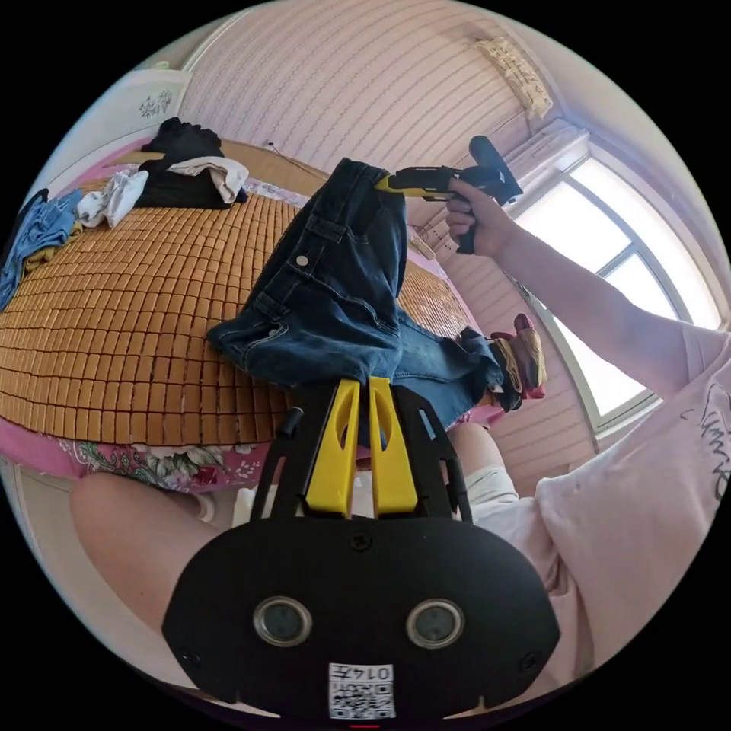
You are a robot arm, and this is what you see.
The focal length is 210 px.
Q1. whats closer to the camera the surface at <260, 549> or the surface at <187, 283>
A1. The surface at <260, 549>

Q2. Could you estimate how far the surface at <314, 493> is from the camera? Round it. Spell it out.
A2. Six centimetres

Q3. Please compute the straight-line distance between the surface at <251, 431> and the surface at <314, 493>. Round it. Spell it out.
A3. Twenty-three centimetres

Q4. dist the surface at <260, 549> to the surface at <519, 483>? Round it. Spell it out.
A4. One hundred eighty-five centimetres

